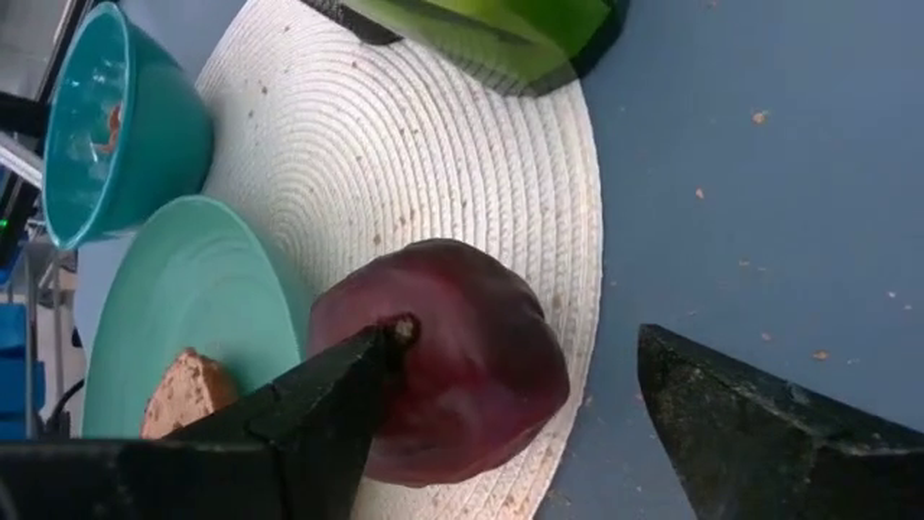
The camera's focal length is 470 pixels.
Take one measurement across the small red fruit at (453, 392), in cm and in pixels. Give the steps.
Physical span ≈ 5.5 cm
Opposite edges: (387, 255), (491, 468)
Apparent span = √((491 - 387)² + (468 - 255)²) = 237 px
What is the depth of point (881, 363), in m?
0.11
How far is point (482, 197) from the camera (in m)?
0.18
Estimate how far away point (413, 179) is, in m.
0.20
